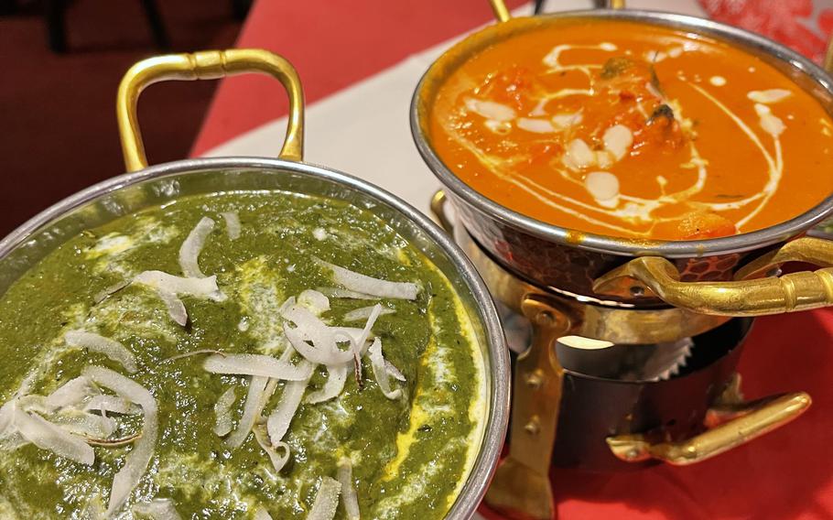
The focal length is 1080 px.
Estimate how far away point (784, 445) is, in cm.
37.9
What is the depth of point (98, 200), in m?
0.328
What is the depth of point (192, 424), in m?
0.280
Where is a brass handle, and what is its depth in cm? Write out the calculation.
Pixel: (715, 436)
Edge pixels: (616, 456), (810, 403)
Apparent size = √((810 - 616)² + (456 - 403)²) = 201 px
Actual size ≈ 6.4 cm
Distance from the camera = focal length × actual size / apparent size = 1080 × 6.4 / 201 = 34.4 cm
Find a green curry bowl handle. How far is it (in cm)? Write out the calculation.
Pixel: (206, 72)
Edge pixels: (116, 98), (299, 85)
Apparent size = √((299 - 116)² + (98 - 85)²) = 183 px
Actual size ≈ 5.8 cm
Distance from the camera = focal length × actual size / apparent size = 1080 × 5.8 / 183 = 34.2 cm
